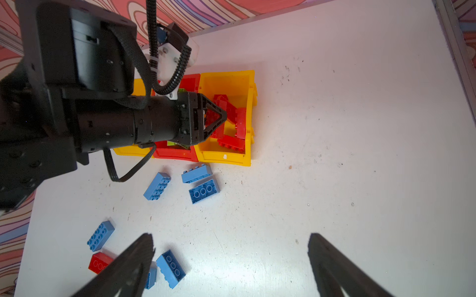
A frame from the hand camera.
Which is farther from the gripper's fingertips, the yellow bin near (x=235, y=84) or the light blue brick near (x=207, y=189)?
1) the yellow bin
2) the light blue brick

1) the yellow bin

Which way across the photo must the light blue lego near (x=161, y=181) be dragged so that it reaches the yellow bin near (x=235, y=84)? Pick right or left.
1) left
2) right

2) right

Should the light blue lego near (x=161, y=181) go down or up in the frame in order to reach the yellow bin near (x=235, y=84)?
1) up
2) down

1) up

Would a 20 centimetres forward shift leave the gripper's fingertips beyond the light blue lego near (x=161, y=181)?
1) Yes
2) No

2) No

